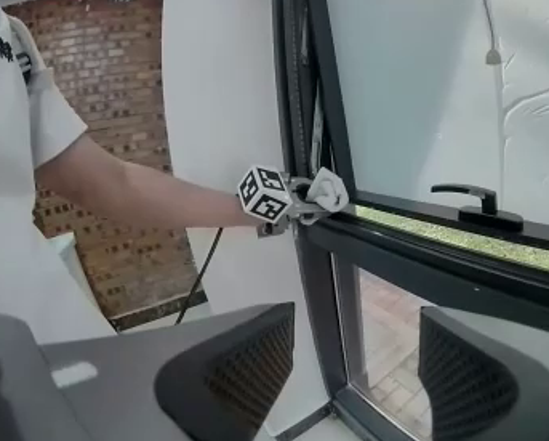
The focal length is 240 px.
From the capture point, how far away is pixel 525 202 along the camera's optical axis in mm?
226

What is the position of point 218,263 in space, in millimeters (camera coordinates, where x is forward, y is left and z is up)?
(577, 128, -97)

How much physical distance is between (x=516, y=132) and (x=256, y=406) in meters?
0.403

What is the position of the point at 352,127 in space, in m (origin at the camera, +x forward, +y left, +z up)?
(0.502, -0.168, 0.210)

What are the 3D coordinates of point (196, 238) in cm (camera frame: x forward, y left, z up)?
(54.9, 16.9, -3.9)

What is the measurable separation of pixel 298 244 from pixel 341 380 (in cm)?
57.1

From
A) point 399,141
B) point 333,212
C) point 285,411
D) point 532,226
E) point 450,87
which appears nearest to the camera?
point 532,226

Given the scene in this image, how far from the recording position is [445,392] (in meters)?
0.073

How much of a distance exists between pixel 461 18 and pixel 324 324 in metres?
0.782

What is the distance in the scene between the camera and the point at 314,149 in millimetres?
522

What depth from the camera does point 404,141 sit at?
1.287ft

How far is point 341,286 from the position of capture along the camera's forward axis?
0.660 metres

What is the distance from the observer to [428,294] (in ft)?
1.013

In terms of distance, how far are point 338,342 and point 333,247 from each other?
0.401 m

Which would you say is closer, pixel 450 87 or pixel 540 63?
pixel 540 63

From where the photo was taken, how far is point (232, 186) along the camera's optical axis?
1.770ft

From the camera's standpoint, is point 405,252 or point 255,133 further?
point 255,133

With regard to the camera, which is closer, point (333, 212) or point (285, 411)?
point (333, 212)

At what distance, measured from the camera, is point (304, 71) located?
46.9 cm

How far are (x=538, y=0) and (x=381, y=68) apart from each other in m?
0.292

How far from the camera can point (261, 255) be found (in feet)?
1.973

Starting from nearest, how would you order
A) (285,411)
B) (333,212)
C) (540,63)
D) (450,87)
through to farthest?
(540,63) < (450,87) < (333,212) < (285,411)

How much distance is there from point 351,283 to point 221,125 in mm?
523
